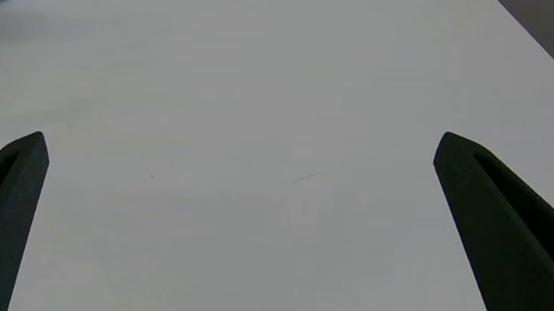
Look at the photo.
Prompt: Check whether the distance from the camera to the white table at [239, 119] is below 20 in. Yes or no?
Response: yes

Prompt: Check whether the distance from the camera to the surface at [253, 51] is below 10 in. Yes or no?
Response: no

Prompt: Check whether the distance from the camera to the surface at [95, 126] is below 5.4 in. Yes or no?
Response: no

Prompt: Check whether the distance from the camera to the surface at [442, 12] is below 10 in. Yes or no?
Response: no

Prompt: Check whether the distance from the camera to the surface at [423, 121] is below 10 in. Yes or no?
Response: no

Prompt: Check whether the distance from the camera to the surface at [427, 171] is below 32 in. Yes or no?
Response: yes

